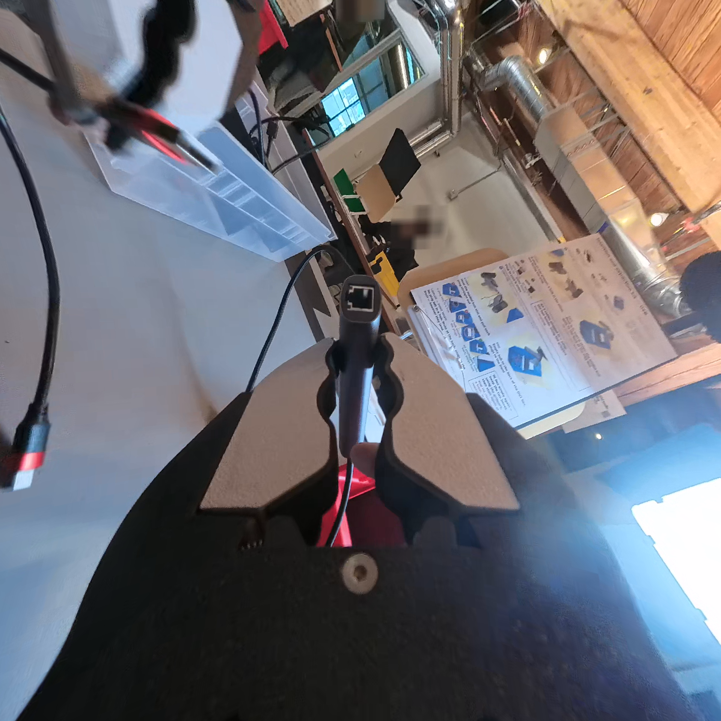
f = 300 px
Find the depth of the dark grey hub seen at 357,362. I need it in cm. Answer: about 11.8 centimetres
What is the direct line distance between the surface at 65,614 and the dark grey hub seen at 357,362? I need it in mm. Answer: about 148 millimetres
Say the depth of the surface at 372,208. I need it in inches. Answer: about 83.4 inches
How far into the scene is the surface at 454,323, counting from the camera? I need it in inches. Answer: about 21.0 inches
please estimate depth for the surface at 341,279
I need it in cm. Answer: about 233.8 centimetres
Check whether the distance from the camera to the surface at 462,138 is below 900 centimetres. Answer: yes
